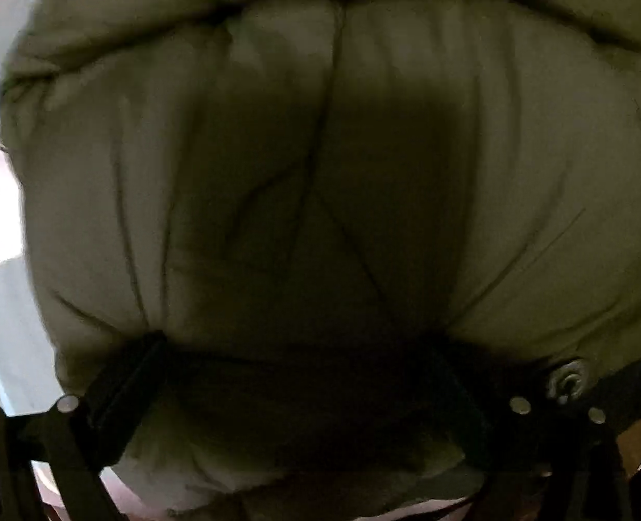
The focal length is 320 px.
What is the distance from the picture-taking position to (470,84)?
0.265 ft

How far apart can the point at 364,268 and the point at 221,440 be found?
0.079 m

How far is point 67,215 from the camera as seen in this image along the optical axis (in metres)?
0.086

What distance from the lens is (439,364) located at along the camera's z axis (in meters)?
0.095

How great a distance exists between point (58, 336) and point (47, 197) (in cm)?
5.6

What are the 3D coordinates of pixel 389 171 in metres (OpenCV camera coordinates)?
(0.021, -0.026, 0.090)

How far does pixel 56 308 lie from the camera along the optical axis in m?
0.091

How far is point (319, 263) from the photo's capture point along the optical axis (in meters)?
0.096

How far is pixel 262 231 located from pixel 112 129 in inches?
2.48

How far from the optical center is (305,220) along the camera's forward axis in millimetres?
93

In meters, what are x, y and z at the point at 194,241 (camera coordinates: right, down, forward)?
(-0.038, -0.006, 0.091)

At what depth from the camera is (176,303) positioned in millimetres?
95

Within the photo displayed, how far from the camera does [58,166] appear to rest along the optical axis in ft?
0.272

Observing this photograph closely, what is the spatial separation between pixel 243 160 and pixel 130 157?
38mm

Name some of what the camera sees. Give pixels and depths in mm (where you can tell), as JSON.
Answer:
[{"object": "metal snap button", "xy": [569, 379]}, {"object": "puffy olive quilted jacket", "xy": [395, 154], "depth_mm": 88}]
